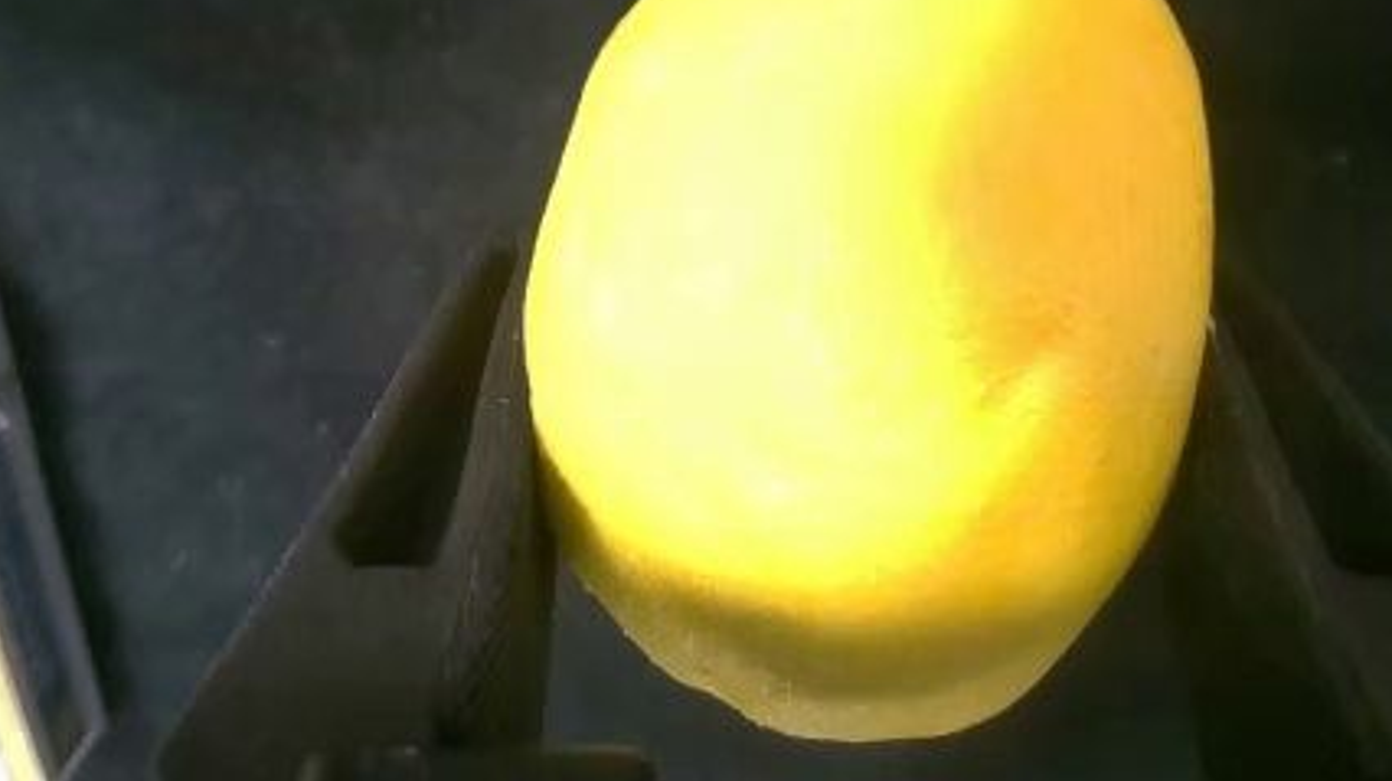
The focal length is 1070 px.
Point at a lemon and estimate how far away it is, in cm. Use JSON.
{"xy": [867, 276], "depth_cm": 8.2}
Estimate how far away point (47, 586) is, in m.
0.169
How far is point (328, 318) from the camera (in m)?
0.152
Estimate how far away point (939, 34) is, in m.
0.085
